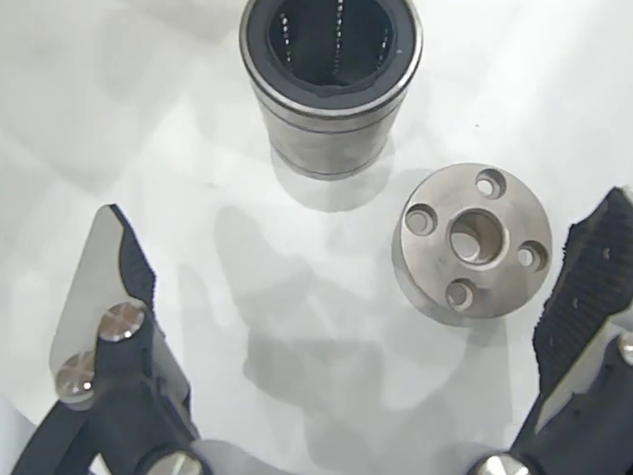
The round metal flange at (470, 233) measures 5.9 cm across.
